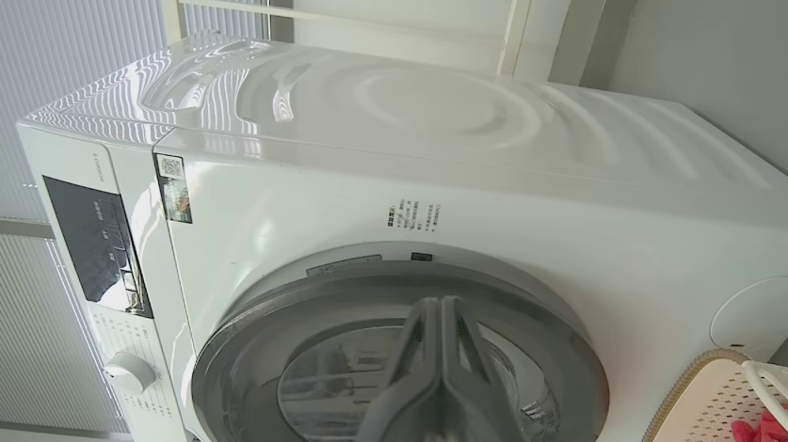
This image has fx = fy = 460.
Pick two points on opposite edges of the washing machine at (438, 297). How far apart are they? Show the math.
Real size: about 74.6 cm
Edge pixels: (60, 245), (778, 345)
Size in the image = sqrt((778 - 60)^2 + (345 - 245)^2) = 725 px
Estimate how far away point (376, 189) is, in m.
0.42
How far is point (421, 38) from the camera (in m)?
1.17
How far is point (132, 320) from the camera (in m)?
0.51
